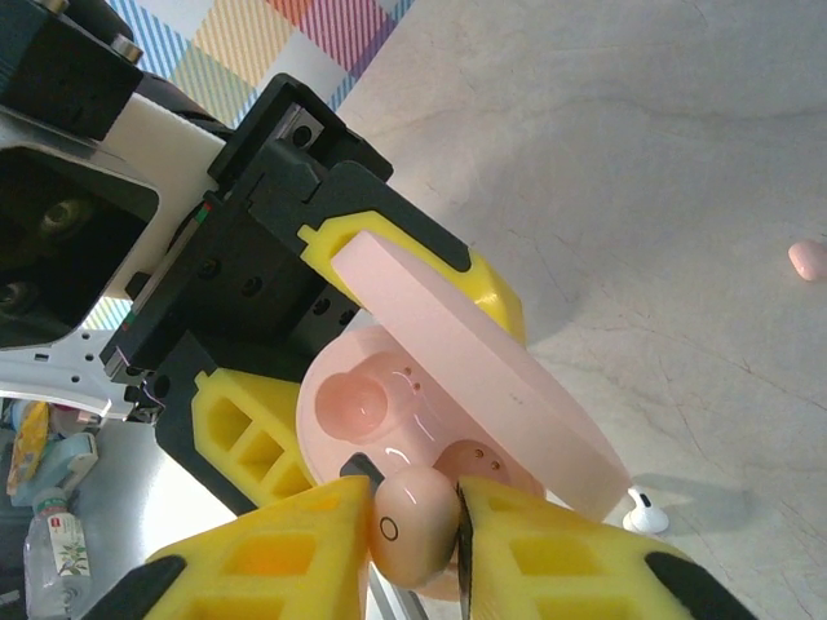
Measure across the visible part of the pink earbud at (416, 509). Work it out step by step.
Real size: about 2.0 cm
Edge pixels: (403, 587), (424, 466)
Apparent size = sqrt((424 - 403)^2 + (587 - 466)^2) = 123 px
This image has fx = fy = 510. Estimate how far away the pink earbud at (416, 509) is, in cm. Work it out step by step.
Depth = focal length * real size / apparent size = 510 * 2.0 / 123 = 8.3 cm
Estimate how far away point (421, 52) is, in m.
0.55
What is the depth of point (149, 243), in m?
0.13
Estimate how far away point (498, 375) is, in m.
0.07
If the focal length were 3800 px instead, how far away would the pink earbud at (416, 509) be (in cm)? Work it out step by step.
Depth = focal length * real size / apparent size = 3800 * 2.0 / 123 = 61.8 cm
